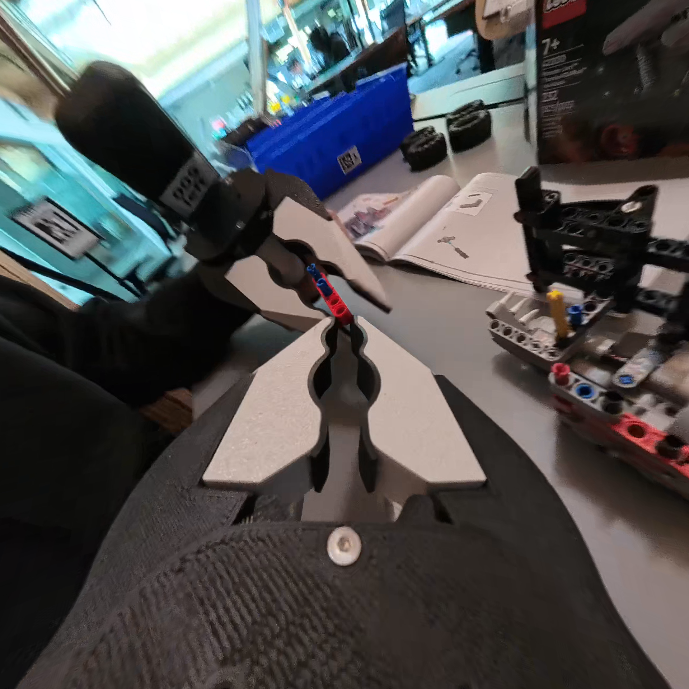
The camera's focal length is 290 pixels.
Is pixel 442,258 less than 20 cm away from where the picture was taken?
No.
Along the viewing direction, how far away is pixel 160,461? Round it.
7 cm.
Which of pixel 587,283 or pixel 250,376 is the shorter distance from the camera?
Pixel 250,376.
